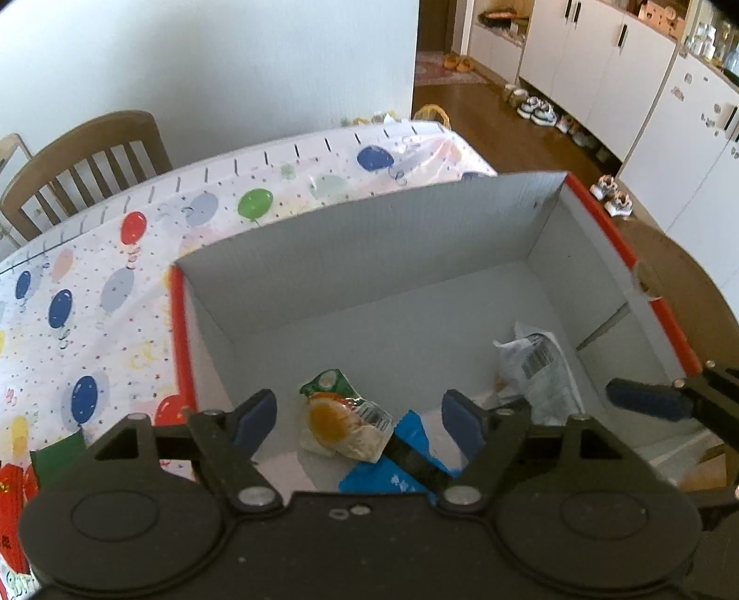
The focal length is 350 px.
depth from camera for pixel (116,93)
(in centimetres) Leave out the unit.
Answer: 64.3
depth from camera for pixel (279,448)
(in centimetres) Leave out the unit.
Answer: 21.6
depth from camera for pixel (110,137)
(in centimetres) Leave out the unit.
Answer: 47.6
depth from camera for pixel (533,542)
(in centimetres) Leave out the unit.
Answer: 4.3
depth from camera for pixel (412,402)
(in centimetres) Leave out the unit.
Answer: 23.4
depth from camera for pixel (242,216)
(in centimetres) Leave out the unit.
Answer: 32.5
